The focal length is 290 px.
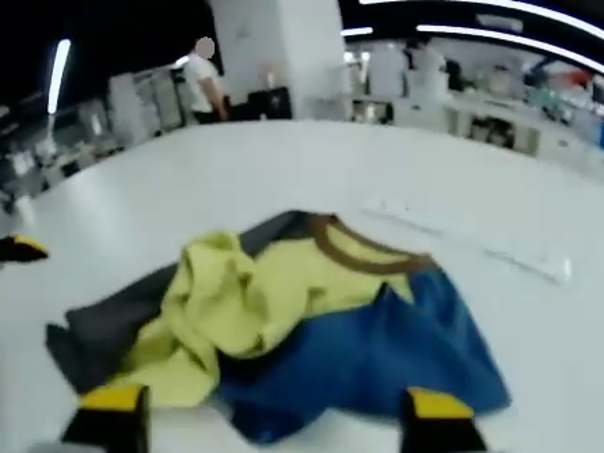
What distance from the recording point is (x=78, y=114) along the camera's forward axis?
398.8cm

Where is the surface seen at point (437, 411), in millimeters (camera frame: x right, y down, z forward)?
(52, 64, 78)

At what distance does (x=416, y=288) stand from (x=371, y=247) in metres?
0.079

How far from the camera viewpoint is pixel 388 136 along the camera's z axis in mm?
796

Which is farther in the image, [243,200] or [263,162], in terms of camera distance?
[263,162]

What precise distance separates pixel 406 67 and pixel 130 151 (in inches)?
82.30

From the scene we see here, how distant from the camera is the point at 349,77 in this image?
7.494ft

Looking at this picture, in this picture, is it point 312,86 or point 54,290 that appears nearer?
point 54,290

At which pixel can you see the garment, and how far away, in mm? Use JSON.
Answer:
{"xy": [285, 322], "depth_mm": 168}

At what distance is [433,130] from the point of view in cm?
197.5

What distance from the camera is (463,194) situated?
0.415 meters

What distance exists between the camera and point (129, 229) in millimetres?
423

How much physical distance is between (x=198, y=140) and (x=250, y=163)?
60.3cm

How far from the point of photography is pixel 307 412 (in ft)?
0.430

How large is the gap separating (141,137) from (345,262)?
6.067 metres

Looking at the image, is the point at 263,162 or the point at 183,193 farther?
the point at 263,162

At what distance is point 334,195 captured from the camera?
0.440 m

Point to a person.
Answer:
(197, 77)

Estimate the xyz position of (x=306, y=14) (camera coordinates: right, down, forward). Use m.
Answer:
(0.114, -2.198, 2.333)
